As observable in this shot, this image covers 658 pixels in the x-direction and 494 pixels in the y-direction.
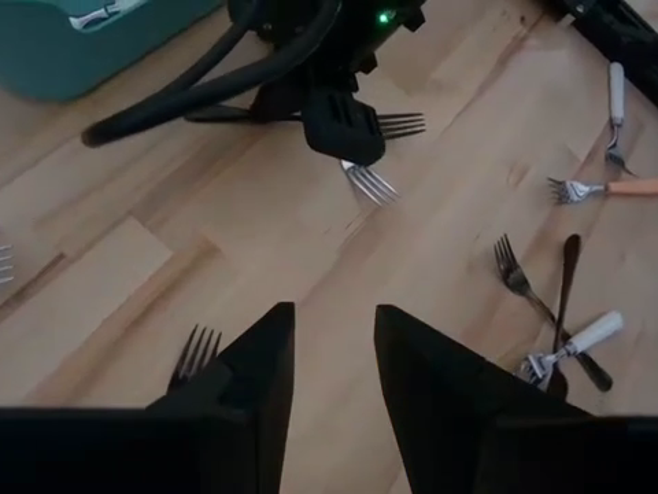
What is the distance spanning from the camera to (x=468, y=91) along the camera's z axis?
1.540 feet

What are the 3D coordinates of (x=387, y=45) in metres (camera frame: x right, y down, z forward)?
(0.057, -0.200, 0.447)

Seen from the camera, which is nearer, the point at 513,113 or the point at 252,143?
the point at 252,143

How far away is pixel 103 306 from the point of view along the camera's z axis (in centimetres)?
29.1

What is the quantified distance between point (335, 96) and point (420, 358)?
23.1cm

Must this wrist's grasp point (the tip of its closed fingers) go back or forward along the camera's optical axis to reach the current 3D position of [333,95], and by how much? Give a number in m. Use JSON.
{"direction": "forward", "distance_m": 0.170}

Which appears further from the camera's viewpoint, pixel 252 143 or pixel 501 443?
pixel 252 143

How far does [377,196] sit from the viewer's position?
393 millimetres

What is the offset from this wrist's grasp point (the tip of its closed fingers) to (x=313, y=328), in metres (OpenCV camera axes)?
(-0.016, 0.042, 0.229)

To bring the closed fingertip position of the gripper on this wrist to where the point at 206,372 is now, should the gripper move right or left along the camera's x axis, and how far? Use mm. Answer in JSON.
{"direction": "left", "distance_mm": 22}

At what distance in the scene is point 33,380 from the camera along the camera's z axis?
265 mm

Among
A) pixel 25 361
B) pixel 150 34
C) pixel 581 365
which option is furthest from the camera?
pixel 581 365

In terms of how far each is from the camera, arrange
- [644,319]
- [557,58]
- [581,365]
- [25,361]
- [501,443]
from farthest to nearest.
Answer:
[557,58] → [644,319] → [581,365] → [25,361] → [501,443]

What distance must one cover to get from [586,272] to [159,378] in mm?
409

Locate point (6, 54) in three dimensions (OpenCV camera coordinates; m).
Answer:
(-0.188, -0.113, 0.246)

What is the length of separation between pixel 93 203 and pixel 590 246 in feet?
1.522

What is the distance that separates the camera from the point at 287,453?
0.307 metres

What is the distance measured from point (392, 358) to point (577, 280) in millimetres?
425

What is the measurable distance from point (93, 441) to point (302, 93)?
28.5 cm

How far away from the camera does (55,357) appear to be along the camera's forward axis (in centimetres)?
27.3

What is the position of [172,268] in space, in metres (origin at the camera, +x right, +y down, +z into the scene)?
(-0.114, 0.015, 0.314)

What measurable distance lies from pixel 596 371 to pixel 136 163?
0.441 metres

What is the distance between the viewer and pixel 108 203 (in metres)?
0.311

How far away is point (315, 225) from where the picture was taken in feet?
1.195

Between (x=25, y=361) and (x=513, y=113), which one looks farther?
(x=513, y=113)

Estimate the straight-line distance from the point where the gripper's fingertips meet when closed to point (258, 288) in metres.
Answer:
0.230

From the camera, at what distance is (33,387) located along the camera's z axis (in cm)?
26.4
